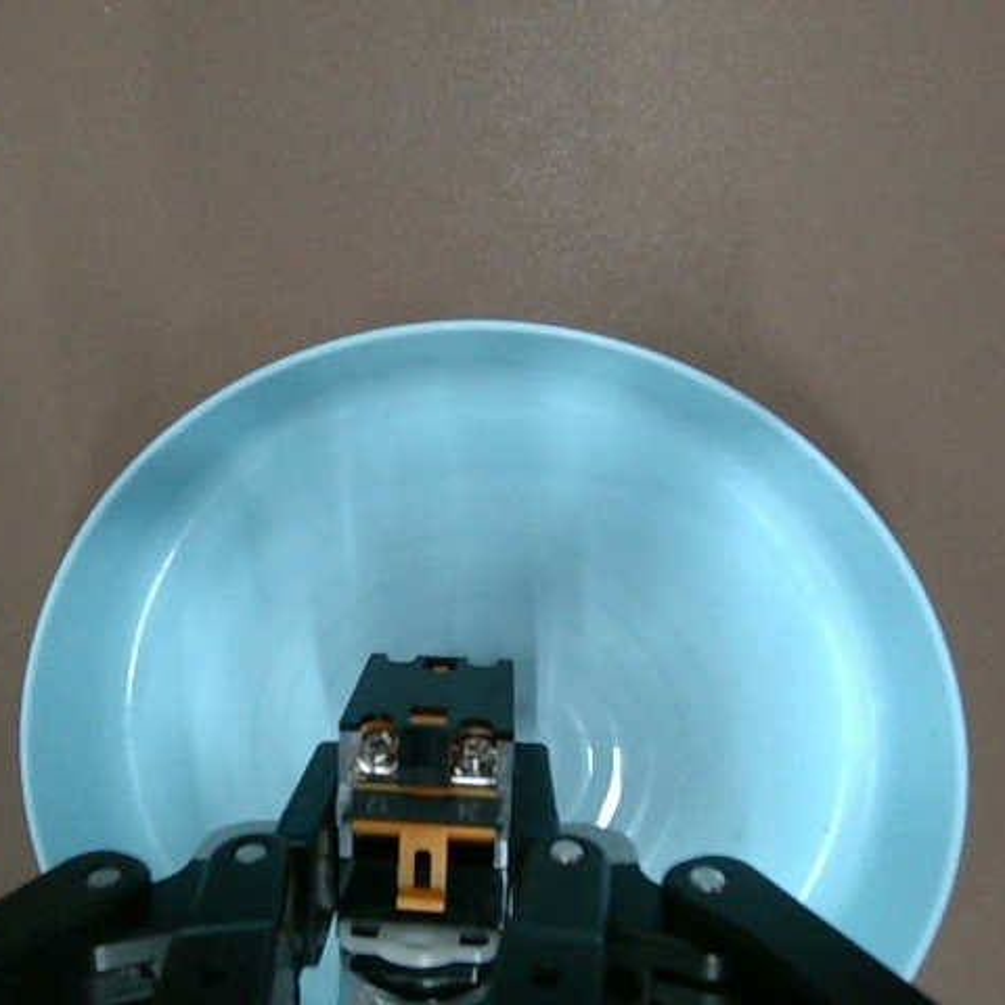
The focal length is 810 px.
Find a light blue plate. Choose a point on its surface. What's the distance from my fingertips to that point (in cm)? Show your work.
Where the fingertips would meet: pixel (429, 818), depth ≈ 16.4 cm
Light blue plate: pixel (553, 501), depth ≈ 16.5 cm
Ahead = object depth − fingertip depth = 16.5 − 16.4 = 0.1 cm
Right of the fingertips ≈ 2.5 cm
Down from the fingertips ≈ -6.4 cm
Distance = √(ahead² + right² + down²) = √(0.1² + 2.5² + (-6.4)²) = 6.9 cm
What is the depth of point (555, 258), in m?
0.160
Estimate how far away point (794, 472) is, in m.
0.151
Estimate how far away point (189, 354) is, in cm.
16.7
